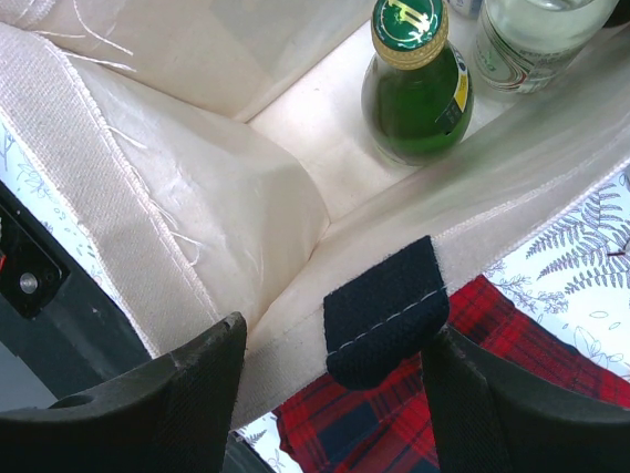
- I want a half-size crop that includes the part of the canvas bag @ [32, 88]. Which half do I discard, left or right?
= right
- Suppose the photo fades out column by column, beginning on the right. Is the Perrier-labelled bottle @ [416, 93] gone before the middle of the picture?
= yes
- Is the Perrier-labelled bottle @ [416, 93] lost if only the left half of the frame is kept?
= yes
